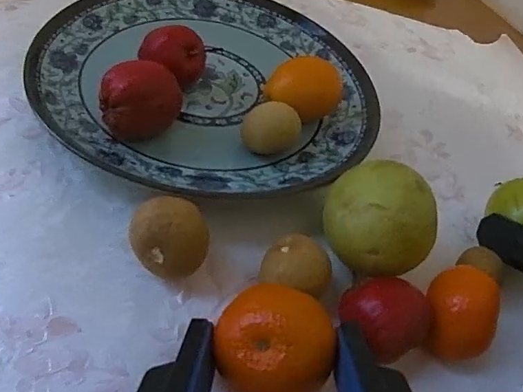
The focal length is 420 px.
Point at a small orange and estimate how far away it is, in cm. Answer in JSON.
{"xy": [305, 82], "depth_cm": 18.2}
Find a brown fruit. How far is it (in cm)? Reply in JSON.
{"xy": [167, 234], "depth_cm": 12.8}
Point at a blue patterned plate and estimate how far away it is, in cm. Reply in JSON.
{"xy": [247, 31], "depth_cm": 23.8}
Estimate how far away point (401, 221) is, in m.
0.136
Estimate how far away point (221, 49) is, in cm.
22.1
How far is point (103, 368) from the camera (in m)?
0.118
